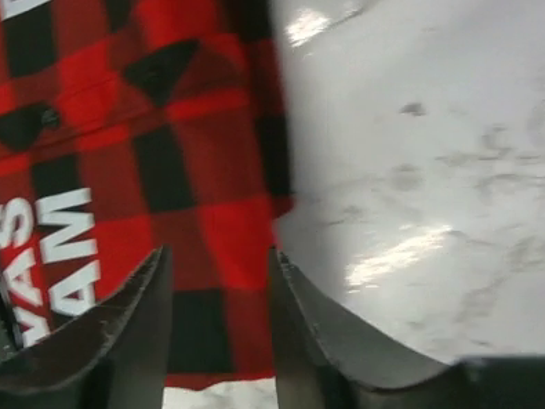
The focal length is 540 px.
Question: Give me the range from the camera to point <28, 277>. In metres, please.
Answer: It's roughly 0.301 metres from the lens.

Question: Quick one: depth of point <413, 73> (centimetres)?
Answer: 24.9 centimetres.

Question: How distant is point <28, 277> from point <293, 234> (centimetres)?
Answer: My estimate is 15.4 centimetres.

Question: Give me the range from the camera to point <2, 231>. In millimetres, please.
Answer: 311 millimetres from the camera.

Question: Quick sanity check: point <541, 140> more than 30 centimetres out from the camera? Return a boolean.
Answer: False

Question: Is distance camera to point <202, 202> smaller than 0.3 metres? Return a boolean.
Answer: True

